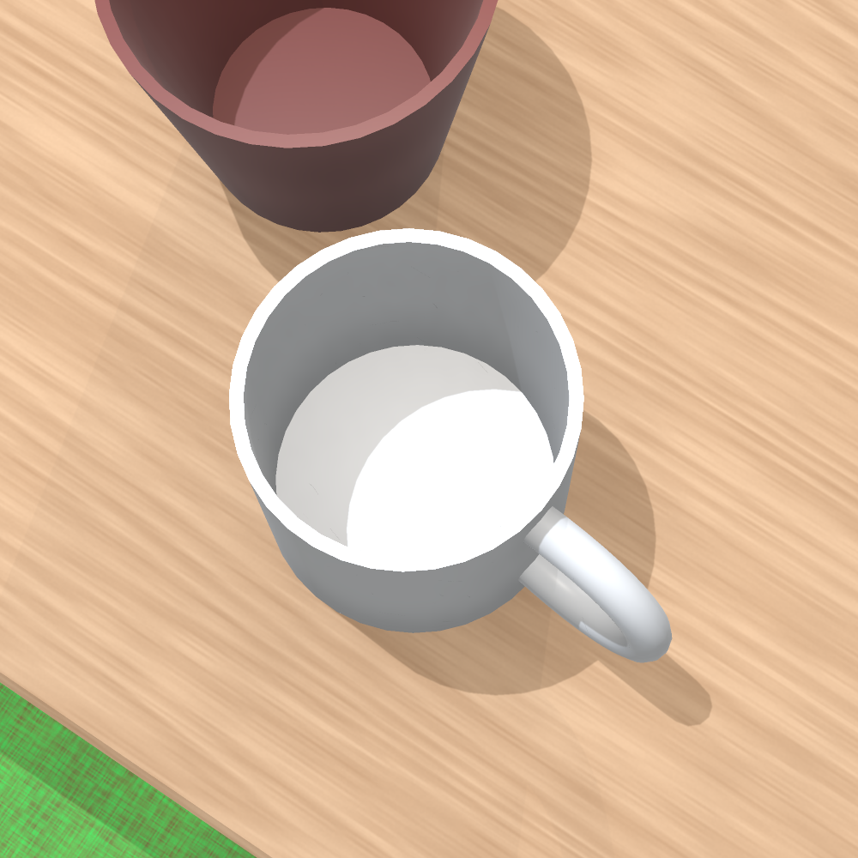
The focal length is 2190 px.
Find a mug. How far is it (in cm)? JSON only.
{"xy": [426, 441], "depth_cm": 52.9}
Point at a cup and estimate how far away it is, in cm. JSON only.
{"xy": [305, 93], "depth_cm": 55.1}
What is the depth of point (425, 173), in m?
0.539
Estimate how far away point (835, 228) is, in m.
0.544
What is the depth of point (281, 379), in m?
0.498
